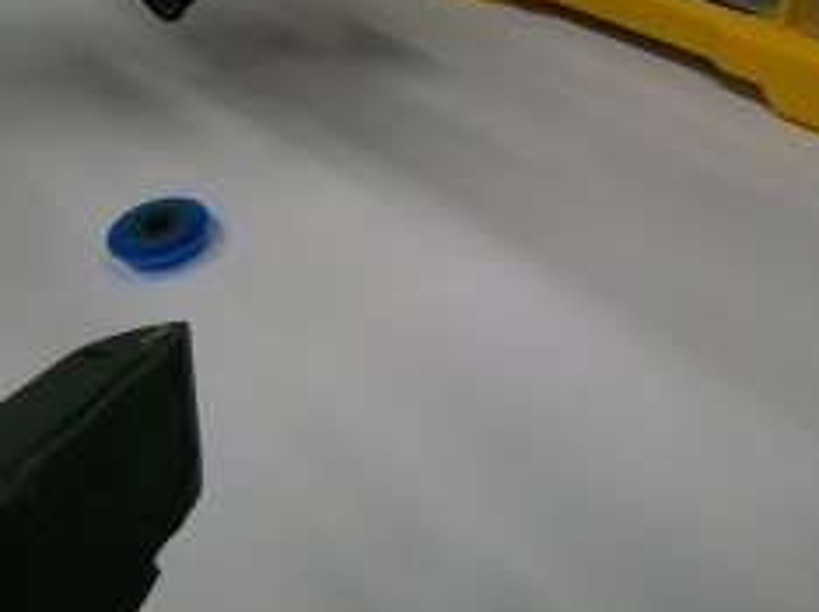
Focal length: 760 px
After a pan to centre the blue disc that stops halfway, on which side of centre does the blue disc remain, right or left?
Left.
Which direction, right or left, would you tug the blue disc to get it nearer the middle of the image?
Right.
